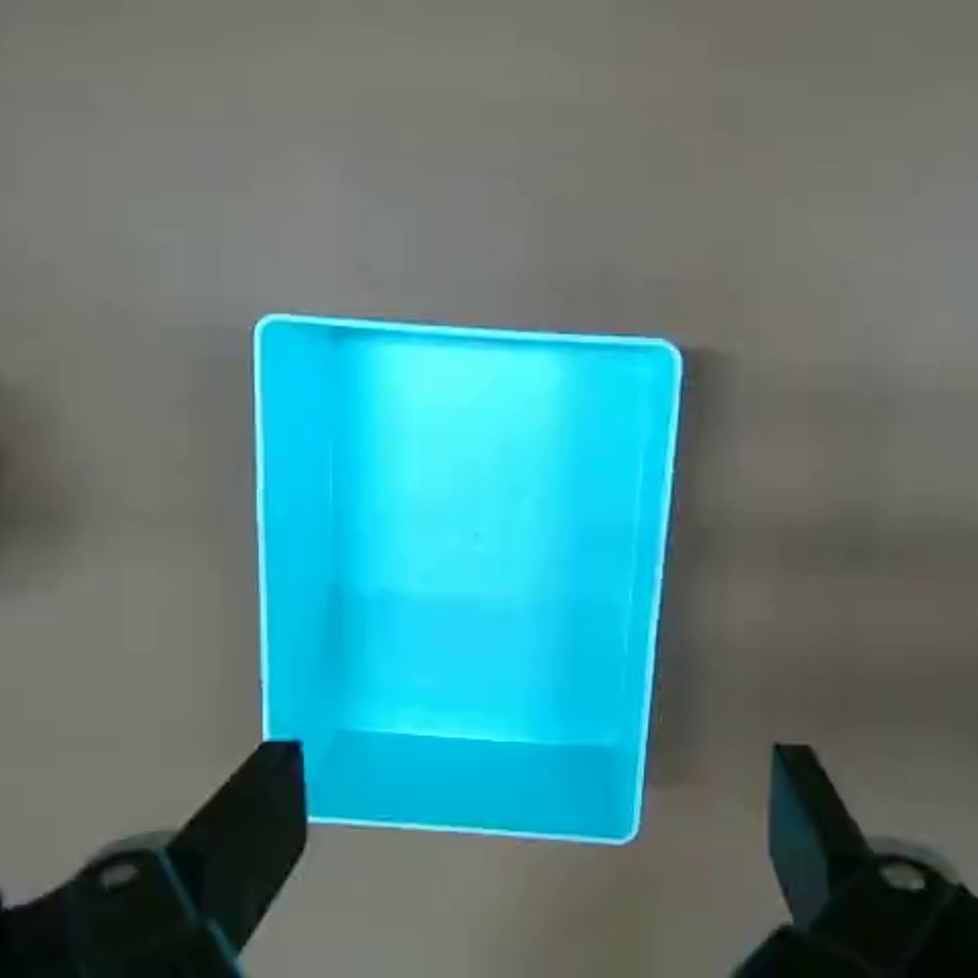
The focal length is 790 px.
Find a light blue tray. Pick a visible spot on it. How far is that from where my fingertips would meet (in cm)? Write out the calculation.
Where the fingertips would meet: at (542, 756), depth ≈ 15.6 cm
Light blue tray: at (465, 483), depth ≈ 56.1 cm
Forward = object depth − fingertip depth = 56.1 − 15.6 = 40.5 cm
Right of the fingertips ≈ -7.6 cm
Down from the fingertips ≈ -6.2 cm
Straight-line distance = √(forward² + right² + down²) = √(40.5² + (-7.6)² + (-6.2)²) = 41.7 cm
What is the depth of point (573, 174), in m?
0.52
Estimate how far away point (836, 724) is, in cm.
59.4
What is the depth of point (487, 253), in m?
0.53
